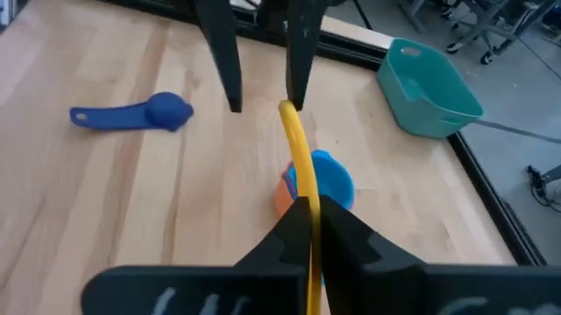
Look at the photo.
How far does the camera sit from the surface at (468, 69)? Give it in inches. 123.0
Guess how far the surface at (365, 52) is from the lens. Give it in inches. 24.0
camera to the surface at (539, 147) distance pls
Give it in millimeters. 2695
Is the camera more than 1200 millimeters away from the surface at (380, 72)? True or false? false
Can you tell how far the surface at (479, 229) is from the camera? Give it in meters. 0.433
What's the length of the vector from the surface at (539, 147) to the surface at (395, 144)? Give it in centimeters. 317.4
